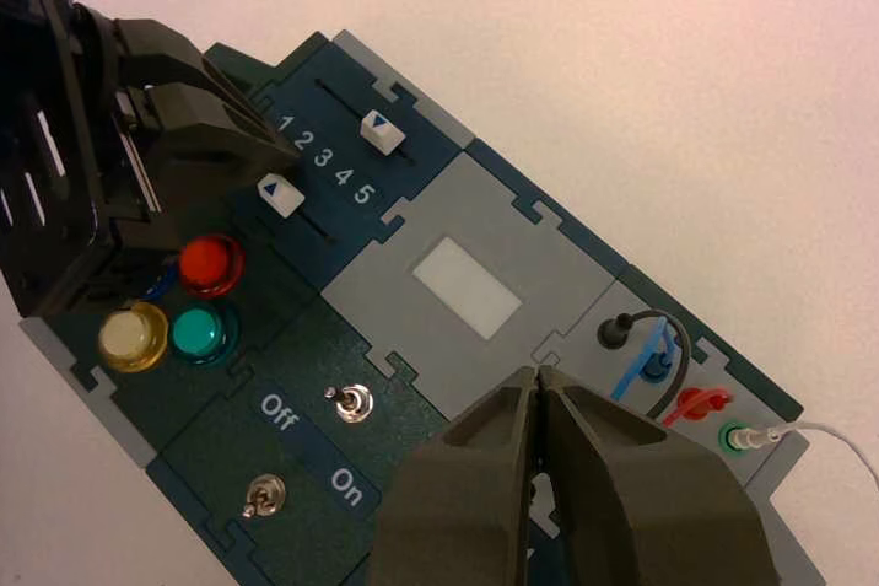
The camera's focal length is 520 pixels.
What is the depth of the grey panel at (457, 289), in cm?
24.4
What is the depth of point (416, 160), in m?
0.260
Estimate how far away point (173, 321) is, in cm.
23.8
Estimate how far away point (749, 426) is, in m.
0.226
